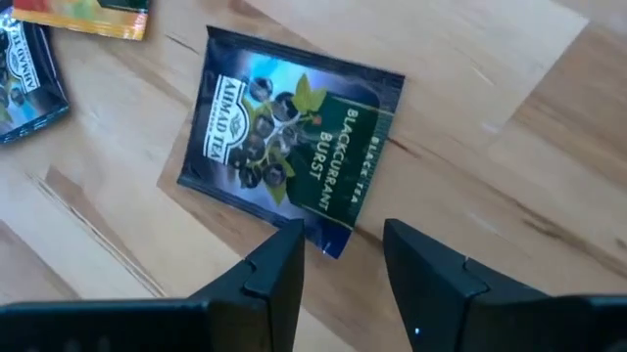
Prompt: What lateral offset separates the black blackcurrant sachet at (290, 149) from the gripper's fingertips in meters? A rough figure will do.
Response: Left by 0.02m.

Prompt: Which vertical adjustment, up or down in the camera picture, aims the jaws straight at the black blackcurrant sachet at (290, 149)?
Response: Up.

